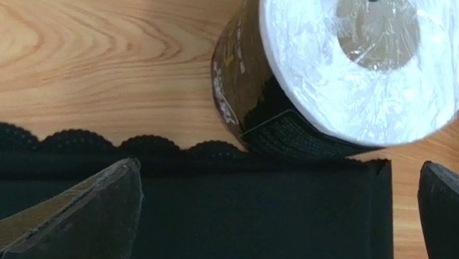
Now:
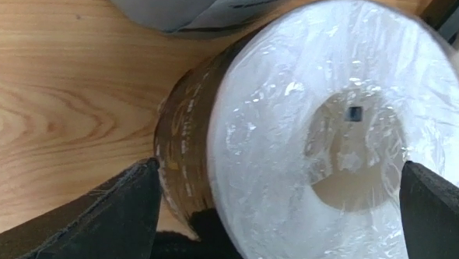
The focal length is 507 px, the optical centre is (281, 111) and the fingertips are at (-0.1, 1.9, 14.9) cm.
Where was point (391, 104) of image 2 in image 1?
out of view
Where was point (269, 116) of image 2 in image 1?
out of view
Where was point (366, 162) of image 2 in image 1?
[385, 31]
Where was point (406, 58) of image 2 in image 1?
out of view
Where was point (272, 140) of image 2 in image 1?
[310, 3]
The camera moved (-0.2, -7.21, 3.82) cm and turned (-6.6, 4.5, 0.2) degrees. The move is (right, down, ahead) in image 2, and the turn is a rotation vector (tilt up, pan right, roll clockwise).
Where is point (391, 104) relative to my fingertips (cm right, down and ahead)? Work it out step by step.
Same point in image 1: out of view, so can't triangulate
Depth by eye ≈ 16.8 cm
Right of the camera = (x - centre x) × depth / focal length = (391 - 281) × 16.8 / 507 = 3.6 cm
Down from the camera = (y - centre y) × depth / focal length = (104 - 111) × 16.8 / 507 = -0.2 cm
From the fingertips = (right, down, depth) - fingertips = (3.6, -0.2, 16.8) - (-0.1, 1.9, 14.9) = (3.7, -2.1, 1.9) cm
Is that point where the fingertips would close? no
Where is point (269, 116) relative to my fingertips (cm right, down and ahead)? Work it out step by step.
Same point in image 1: out of view, so can't triangulate
Depth by eye ≈ 15.1 cm
Right of the camera = (x - centre x) × depth / focal length = (269 - 281) × 15.1 / 507 = -0.4 cm
Down from the camera = (y - centre y) × depth / focal length = (116 - 111) × 15.1 / 507 = 0.1 cm
From the fingertips = (right, down, depth) - fingertips = (-0.4, 0.1, 15.1) - (-0.1, 1.9, 14.9) = (-0.3, -1.8, 0.2) cm
Is that point where the fingertips would close? maybe
